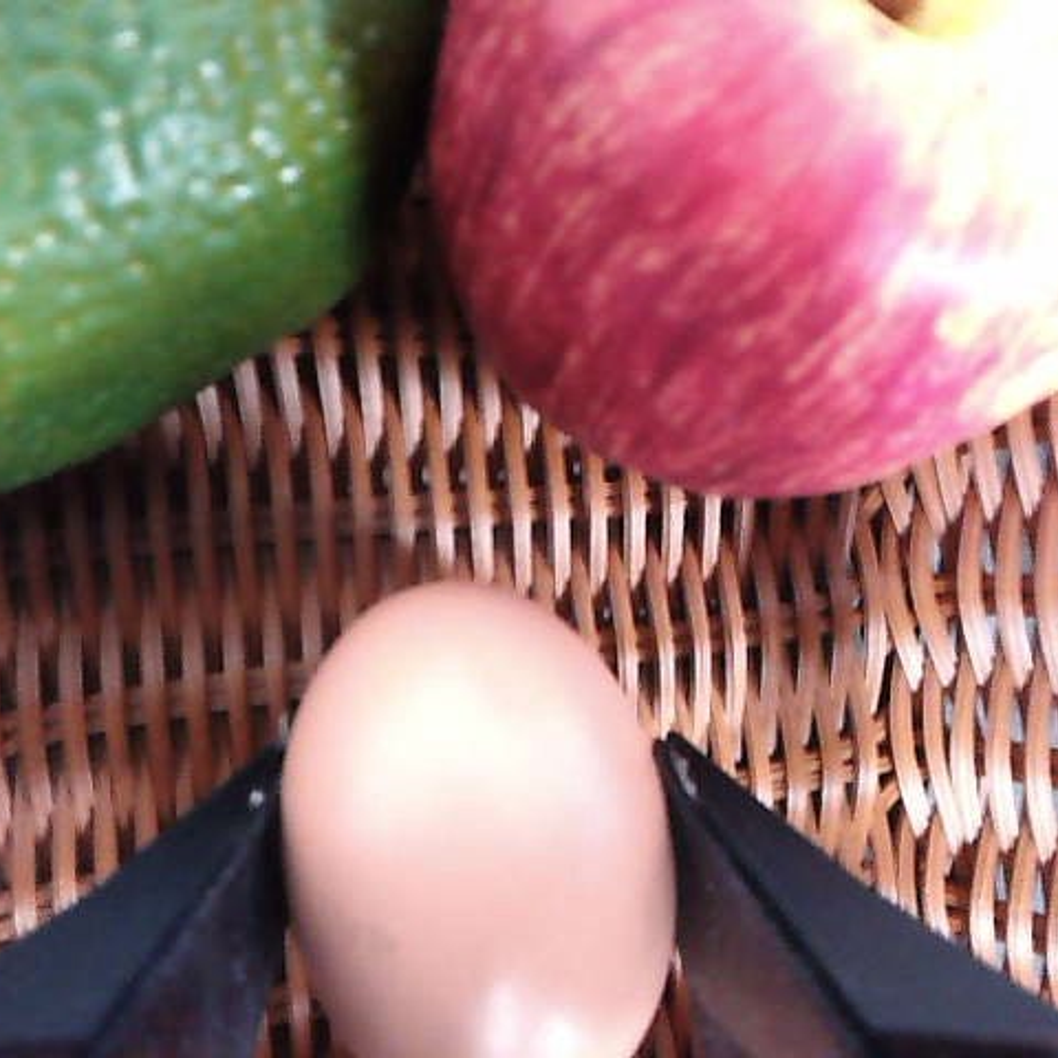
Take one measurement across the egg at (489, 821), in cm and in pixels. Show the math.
Physical size ~ 3.9 cm
Endpoints: (283, 821), (666, 821)
Apparent size = 666 - 283 = 383 px
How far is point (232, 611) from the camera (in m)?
0.132
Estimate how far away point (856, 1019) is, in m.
0.072
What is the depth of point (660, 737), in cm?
13.9
